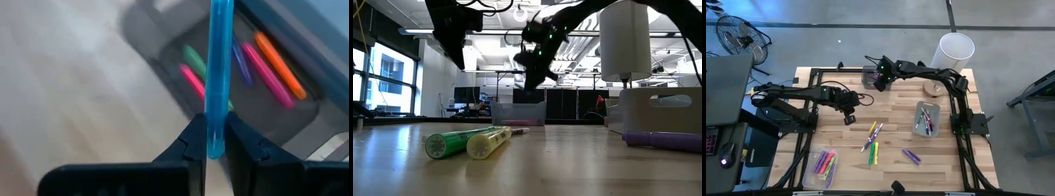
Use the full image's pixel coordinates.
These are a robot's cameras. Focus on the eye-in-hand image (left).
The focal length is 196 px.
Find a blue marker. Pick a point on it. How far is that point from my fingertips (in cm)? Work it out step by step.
Where the fingertips would meet: at (216, 121), depth ~ 10.9 cm
Blue marker: at (217, 50), depth ~ 9.4 cm
Forward = object depth - fingertip depth = 9.4 - 10.9 = -1.5 cm
Right of the fingertips ~ -0.1 cm
Down from the fingertips ~ -3.6 cm
Straight-line distance = sqrt(forward**2 + right**2 + down**2) = sqrt((-1.5)**2 + (-0.1)**2 + (-3.6)**2) = 3.9 cm
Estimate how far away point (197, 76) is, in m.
0.229
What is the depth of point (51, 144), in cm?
22.7
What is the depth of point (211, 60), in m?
0.096
